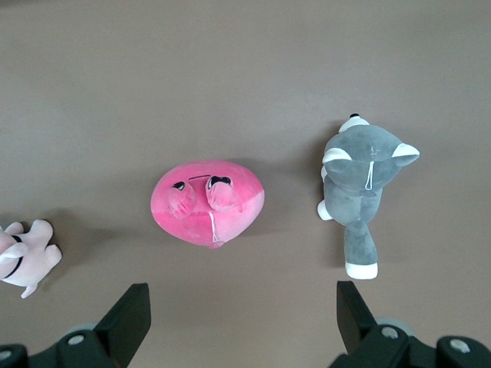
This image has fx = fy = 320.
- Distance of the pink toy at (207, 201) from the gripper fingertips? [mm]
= 314
